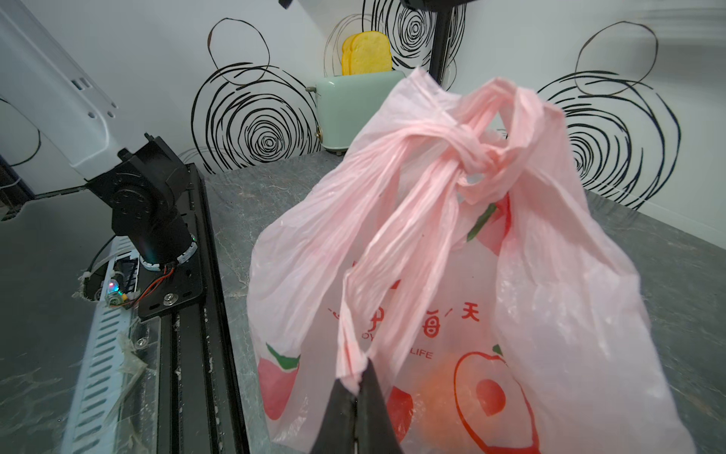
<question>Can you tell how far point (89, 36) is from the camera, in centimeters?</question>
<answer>44.4 cm</answer>
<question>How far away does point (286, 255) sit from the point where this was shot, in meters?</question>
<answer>0.128 m</answer>
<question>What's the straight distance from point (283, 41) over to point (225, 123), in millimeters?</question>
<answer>221 mm</answer>
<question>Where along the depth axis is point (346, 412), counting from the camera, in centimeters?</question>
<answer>6.8 cm</answer>
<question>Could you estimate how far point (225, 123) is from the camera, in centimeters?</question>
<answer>60.1 cm</answer>
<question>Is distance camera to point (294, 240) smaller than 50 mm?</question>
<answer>no</answer>
